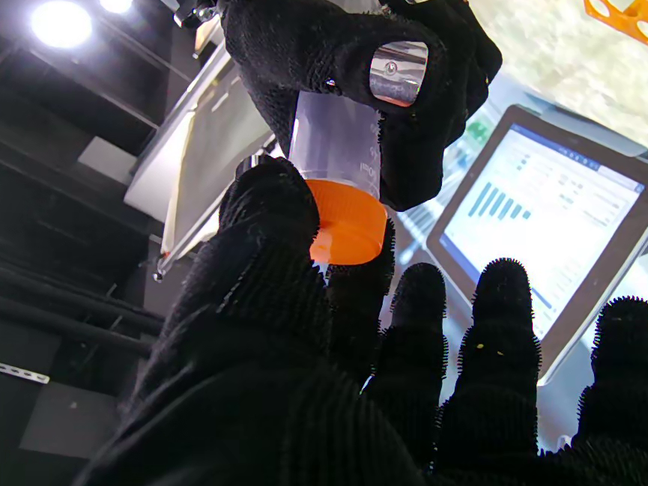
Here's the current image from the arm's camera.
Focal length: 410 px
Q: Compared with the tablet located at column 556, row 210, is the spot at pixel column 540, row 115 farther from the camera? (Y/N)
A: Y
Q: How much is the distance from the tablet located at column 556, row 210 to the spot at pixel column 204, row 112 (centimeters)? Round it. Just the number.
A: 206
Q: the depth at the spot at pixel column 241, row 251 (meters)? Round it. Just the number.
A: 0.08
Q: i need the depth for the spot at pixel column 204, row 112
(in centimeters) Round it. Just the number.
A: 234
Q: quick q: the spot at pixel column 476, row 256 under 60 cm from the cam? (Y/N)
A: N
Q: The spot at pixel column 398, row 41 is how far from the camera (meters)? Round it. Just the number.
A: 0.09
